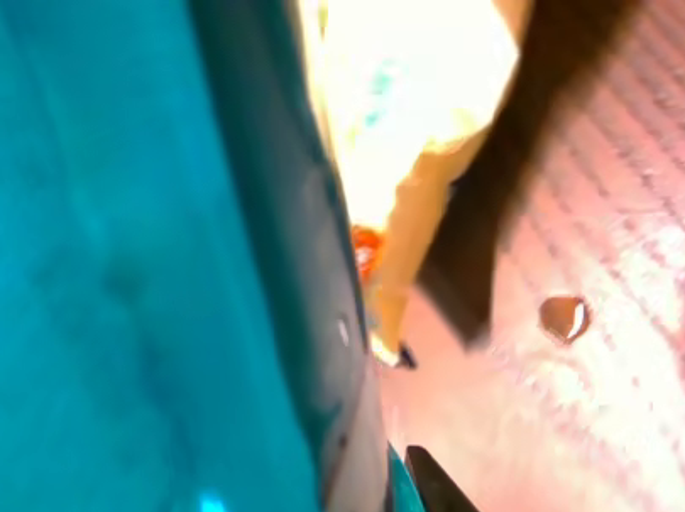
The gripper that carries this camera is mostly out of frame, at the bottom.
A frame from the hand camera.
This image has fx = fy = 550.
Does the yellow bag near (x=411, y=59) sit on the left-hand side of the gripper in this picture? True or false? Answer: False.
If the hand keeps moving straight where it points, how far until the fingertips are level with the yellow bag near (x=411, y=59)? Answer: 5.6 cm.
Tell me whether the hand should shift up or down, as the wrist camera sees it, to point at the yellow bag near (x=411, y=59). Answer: Up.
